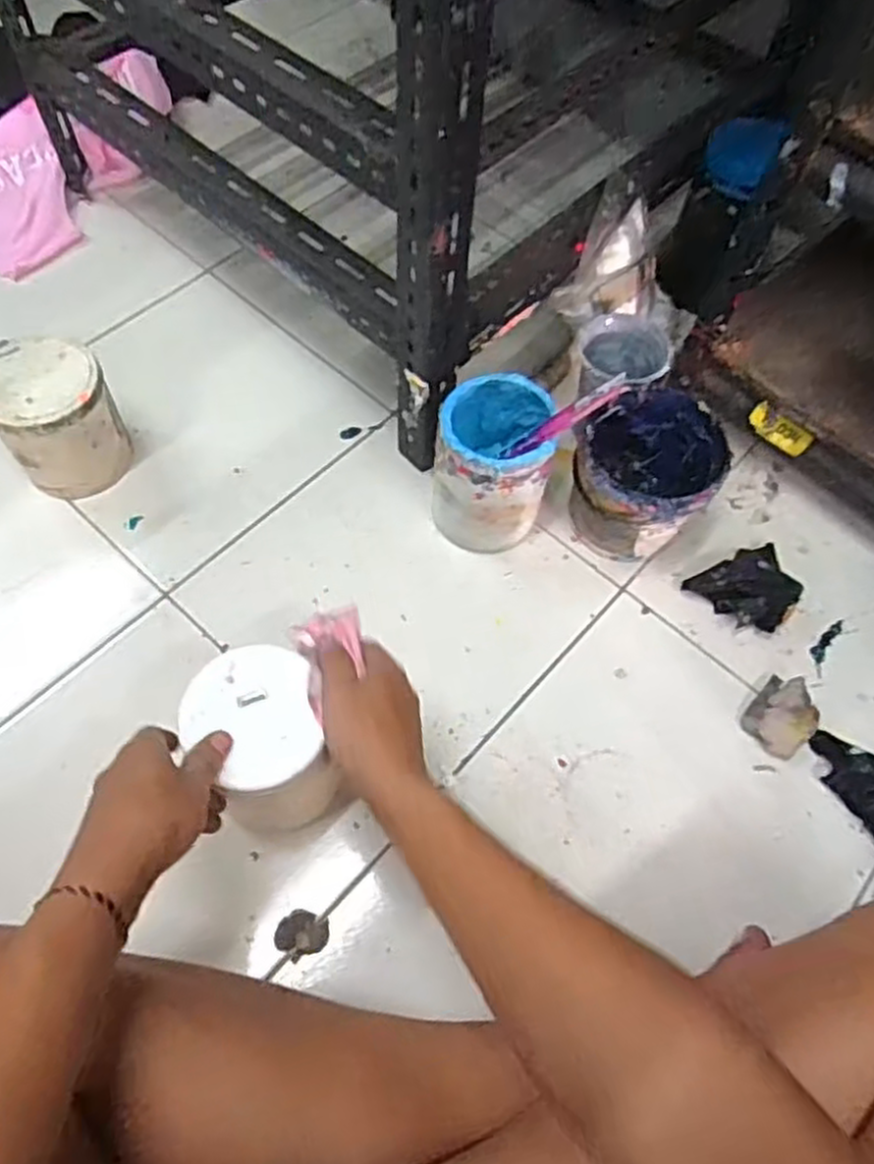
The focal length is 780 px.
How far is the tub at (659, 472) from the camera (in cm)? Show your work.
Edges: (649, 386), (649, 557)
Physical size ≈ 15.9 cm
Size in pixels = 557 - 386 = 171 px
Distance = focal length × physical size / size in pixels = 780 × 15.9 / 171 = 72.5 cm
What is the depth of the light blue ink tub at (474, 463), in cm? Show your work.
Edges: (495, 374), (495, 553)
Physical size ≈ 16.3 cm
Size in pixels = 553 - 374 = 179 px
Distance = focal length × physical size / size in pixels = 780 × 16.3 / 179 = 71.0 cm
